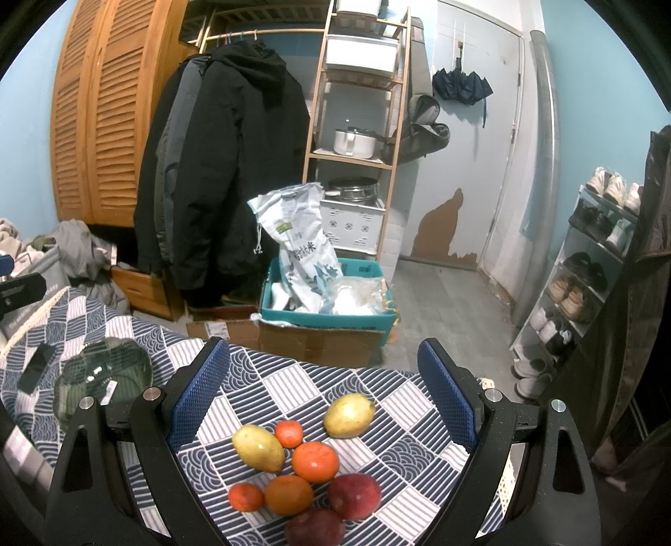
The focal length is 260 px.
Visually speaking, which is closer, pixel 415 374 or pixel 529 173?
pixel 415 374

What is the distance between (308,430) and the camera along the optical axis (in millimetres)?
357

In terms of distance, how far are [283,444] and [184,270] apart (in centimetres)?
56.0

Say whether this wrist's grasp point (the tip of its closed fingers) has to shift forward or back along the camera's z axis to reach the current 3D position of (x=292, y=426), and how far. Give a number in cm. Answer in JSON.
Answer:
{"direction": "forward", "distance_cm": 19.5}

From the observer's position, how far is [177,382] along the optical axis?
2.97 inches

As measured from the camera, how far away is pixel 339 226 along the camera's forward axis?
846 millimetres

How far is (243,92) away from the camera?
0.565m

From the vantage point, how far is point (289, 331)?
0.650m

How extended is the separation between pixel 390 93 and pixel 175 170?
34.97 inches

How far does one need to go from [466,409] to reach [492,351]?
1.297m

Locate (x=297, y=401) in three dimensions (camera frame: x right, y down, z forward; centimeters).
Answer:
(-4.6, 21.9, 39.8)

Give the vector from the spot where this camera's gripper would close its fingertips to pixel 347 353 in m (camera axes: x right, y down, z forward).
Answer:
(0.064, 0.197, 0.582)

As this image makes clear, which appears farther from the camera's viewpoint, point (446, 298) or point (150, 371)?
point (446, 298)

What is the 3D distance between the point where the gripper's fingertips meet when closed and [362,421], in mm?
275

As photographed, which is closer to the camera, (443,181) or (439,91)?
(439,91)

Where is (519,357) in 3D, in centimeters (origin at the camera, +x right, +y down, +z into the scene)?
(97.3, 42.5, 96.7)

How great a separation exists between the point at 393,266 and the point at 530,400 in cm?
95.9

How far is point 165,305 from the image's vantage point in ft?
2.985

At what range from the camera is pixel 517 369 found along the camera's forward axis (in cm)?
87.5

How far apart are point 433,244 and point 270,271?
1355 millimetres

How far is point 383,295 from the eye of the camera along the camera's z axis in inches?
24.54

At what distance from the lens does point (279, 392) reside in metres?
0.404

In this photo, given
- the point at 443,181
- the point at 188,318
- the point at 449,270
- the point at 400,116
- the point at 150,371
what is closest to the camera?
the point at 150,371

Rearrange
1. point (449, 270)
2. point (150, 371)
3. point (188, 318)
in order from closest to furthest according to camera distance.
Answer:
point (150, 371), point (188, 318), point (449, 270)

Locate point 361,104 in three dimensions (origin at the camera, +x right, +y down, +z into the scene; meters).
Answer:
(0.157, -0.706, 0.922)

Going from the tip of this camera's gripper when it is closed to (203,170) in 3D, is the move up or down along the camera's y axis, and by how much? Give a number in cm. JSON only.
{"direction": "up", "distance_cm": 29.8}

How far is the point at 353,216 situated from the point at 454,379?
0.780m
